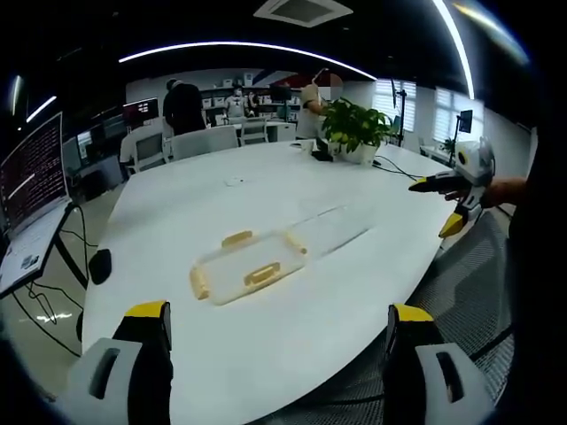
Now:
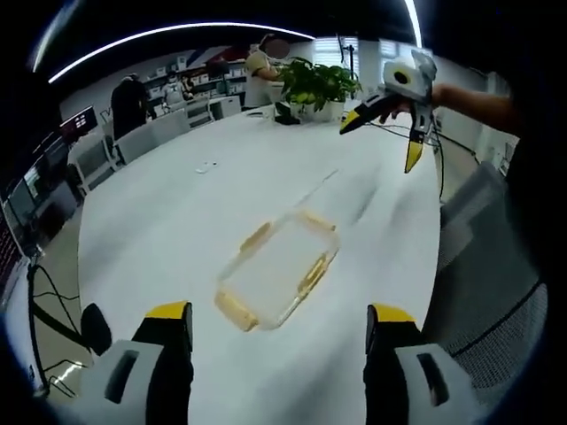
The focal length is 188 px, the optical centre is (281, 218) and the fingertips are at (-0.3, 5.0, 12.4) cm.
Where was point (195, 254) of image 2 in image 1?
[193, 240]
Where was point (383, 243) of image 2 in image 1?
[345, 275]
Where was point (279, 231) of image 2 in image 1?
[261, 242]
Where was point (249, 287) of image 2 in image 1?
[216, 272]
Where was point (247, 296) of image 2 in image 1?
[212, 277]
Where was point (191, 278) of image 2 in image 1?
[181, 255]
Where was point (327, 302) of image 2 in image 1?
[267, 302]
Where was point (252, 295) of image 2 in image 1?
[216, 278]
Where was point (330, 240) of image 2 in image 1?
[297, 259]
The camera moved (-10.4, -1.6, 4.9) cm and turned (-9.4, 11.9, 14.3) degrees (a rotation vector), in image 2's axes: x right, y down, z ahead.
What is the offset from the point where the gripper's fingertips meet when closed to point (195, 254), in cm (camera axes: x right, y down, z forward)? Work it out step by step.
Same point in image 1: (193, 240)
Lens distortion: small
Without the rotation = (193, 240) rotated by (9.4, -11.9, -14.3) degrees = (147, 239)
Parallax in x = 147 − 195 = -48 px
Pixels from centre = 147 − 281 = -134 px
Depth = (focal length × move right − pixels from centre × move ahead) / parallax = (188 × (-10.4) − (-134) × 4.9) / (-48) = (-1955.2 − (-656.6)) / (-48) = -1298.6 / (-48) = 27.1 cm
Right of the camera ≈ -13.5 cm
Down from the camera ≈ 5.6 cm
Offset = (right, down, depth) − fingertips = (-13.5, 5.6, 27.1) − (-0.3, 5.0, 12.4) = (-13.2, 0.6, 14.7) cm
Between the fingers? no
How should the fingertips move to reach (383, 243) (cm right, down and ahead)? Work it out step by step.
Same point in image 1: (345, 275)
Lens distortion: too large to triangulate
Depth ≈ 26.6 cm
Right of the camera ≈ 16.2 cm
Down from the camera ≈ 4.0 cm
Offset = (right, down, depth) − fingertips = (16.2, 4.0, 26.6) − (-0.3, 5.0, 12.4) = (16.5, -1.0, 14.2) cm
Between the fingers? no
